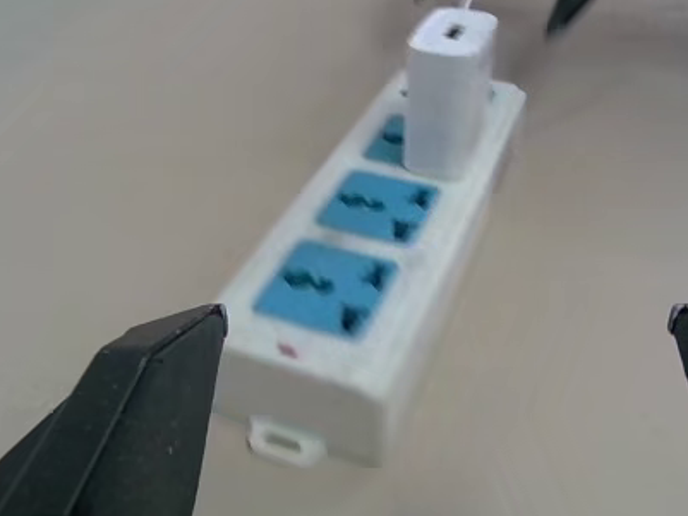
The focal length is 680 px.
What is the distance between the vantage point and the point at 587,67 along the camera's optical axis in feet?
1.164

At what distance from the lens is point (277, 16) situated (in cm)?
40.4

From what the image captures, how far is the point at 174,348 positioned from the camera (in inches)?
3.27

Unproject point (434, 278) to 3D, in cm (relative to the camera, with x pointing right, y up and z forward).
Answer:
(2.6, -0.6, 19.6)

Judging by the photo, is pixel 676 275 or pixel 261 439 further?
pixel 676 275

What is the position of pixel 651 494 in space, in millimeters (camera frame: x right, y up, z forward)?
(82, -64, 174)

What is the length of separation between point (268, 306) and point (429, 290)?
1.79 inches

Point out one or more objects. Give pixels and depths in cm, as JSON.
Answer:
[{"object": "white charger", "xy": [450, 91], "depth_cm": 21.1}, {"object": "power strip", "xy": [369, 261], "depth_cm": 19.8}]

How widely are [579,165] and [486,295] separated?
0.094 m

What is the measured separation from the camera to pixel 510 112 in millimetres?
262

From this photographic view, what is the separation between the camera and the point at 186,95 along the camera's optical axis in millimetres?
336

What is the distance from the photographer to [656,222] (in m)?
0.261

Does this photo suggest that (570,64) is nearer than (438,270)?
No

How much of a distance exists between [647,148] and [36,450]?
0.972ft

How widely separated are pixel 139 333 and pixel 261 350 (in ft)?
0.288

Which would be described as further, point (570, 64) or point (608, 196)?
point (570, 64)

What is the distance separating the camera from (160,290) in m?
0.238

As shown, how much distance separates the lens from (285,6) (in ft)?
1.359
